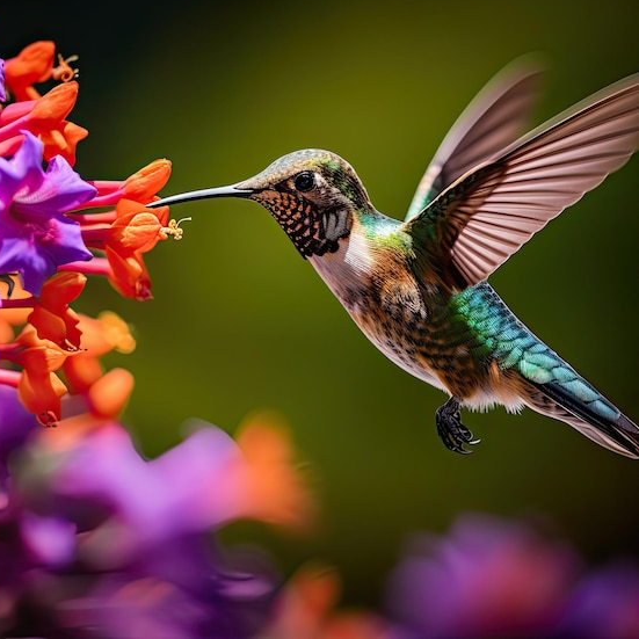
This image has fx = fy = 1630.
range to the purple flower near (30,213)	280 millimeters
